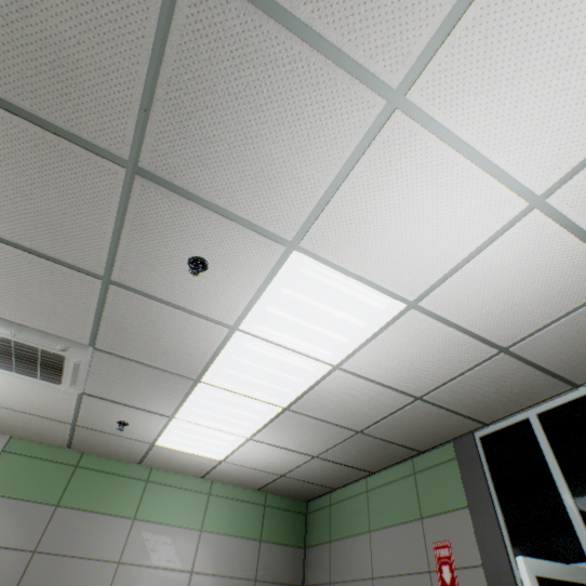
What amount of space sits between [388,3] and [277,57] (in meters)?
0.48

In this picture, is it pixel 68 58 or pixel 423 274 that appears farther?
pixel 423 274

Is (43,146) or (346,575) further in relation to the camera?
(346,575)

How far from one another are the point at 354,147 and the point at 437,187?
0.51 m

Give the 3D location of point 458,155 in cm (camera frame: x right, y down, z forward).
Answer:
(84, -70, 172)

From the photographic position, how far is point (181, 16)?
4.71ft

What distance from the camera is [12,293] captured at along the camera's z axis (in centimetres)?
278

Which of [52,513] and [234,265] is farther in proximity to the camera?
[52,513]

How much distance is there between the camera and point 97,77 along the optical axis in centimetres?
163

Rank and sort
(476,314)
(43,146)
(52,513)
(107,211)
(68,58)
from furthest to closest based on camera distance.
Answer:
1. (52,513)
2. (476,314)
3. (107,211)
4. (43,146)
5. (68,58)

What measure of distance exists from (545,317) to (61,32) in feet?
10.7

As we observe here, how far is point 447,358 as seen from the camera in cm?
293

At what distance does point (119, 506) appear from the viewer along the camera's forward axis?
5058 mm

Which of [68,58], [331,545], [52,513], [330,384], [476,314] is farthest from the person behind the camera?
[331,545]

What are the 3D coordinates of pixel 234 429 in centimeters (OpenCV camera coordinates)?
(-72, 168, 430)

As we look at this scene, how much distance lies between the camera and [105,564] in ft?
15.2

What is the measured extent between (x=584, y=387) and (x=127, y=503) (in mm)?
5890

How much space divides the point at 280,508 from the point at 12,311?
521cm

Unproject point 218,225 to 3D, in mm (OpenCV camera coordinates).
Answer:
(-453, -417, 2154)

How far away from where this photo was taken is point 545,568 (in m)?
2.24

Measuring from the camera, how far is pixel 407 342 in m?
2.82

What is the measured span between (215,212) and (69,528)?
506cm

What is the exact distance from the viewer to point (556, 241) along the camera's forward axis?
6.63 feet
